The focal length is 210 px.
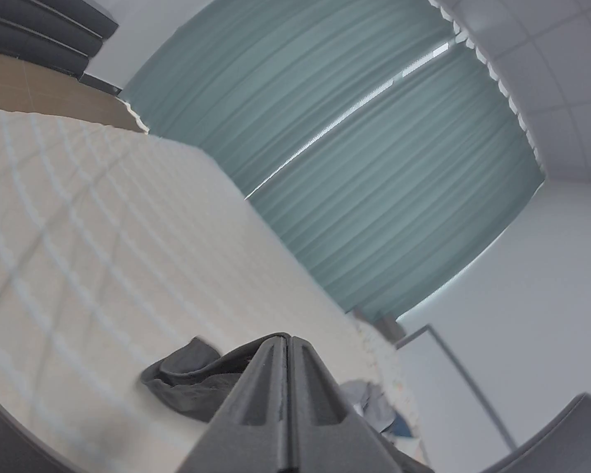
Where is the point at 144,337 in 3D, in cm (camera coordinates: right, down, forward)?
(-23.7, 16.2, 27.4)

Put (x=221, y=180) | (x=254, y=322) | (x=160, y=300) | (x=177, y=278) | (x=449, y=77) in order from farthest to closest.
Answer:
1. (x=449, y=77)
2. (x=221, y=180)
3. (x=254, y=322)
4. (x=177, y=278)
5. (x=160, y=300)

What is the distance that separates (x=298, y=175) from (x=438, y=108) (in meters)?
1.308

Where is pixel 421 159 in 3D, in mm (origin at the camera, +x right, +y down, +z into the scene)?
(1009, -606, 1506)

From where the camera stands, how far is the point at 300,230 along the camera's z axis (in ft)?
5.541

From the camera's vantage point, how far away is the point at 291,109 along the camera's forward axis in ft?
4.821

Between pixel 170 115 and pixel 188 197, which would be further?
pixel 170 115

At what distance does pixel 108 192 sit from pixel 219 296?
0.363 m

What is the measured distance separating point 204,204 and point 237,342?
1.787ft

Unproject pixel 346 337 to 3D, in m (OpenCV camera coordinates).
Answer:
(0.294, 0.575, 1.143)

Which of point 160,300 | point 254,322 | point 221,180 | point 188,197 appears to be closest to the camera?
point 160,300

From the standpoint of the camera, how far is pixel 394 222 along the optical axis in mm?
1640

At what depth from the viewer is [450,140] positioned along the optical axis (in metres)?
1.450

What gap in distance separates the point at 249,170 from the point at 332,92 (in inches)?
34.74

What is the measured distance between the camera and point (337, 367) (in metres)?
0.782

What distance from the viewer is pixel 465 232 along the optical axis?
163.3 centimetres

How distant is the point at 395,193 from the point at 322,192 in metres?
0.580

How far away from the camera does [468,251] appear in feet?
5.500

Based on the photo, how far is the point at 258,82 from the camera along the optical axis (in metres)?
1.424

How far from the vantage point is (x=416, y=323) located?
1.621 meters

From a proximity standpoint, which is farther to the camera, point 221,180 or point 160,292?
point 221,180

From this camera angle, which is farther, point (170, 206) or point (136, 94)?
point (136, 94)

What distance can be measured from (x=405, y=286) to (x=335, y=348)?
118.4 cm
